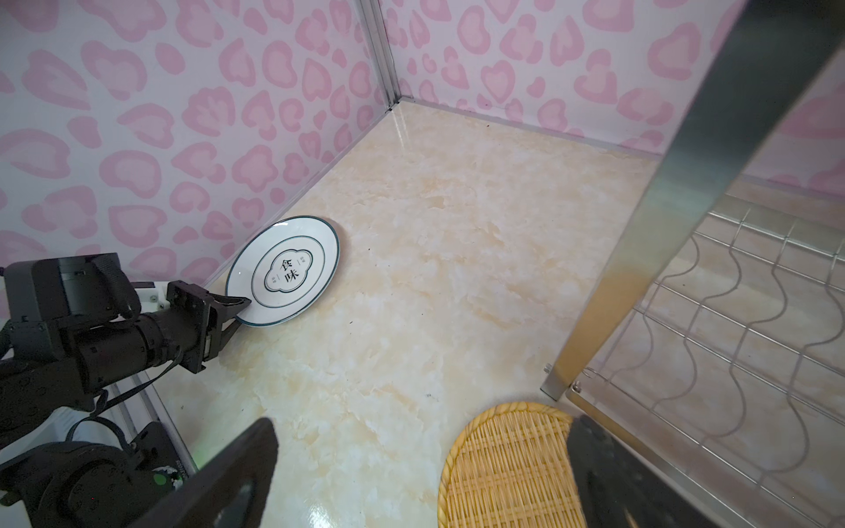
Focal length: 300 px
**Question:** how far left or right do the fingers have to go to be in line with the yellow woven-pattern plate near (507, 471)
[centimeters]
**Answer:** right 8.7

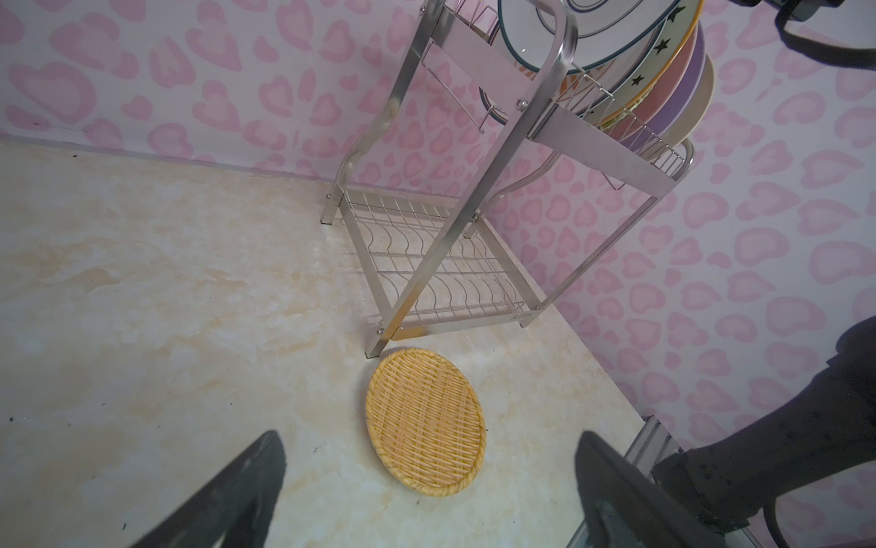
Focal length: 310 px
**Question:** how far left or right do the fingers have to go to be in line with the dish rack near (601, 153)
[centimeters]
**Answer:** right 18.1

